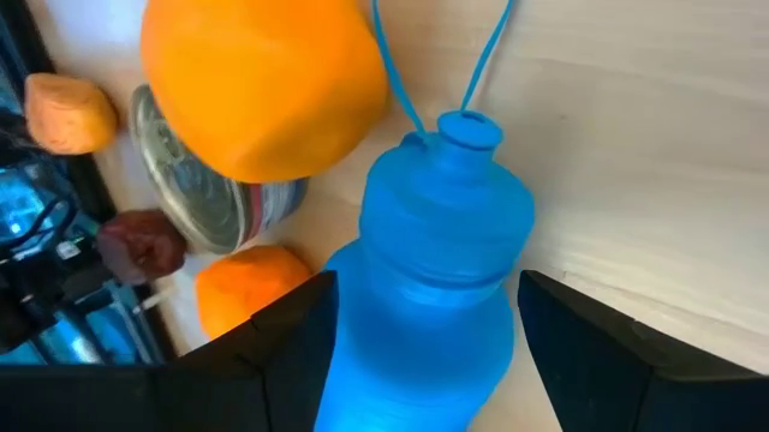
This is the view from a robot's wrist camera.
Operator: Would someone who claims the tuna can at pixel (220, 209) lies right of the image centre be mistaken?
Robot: yes
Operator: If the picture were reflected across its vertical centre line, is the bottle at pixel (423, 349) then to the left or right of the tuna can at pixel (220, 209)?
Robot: left
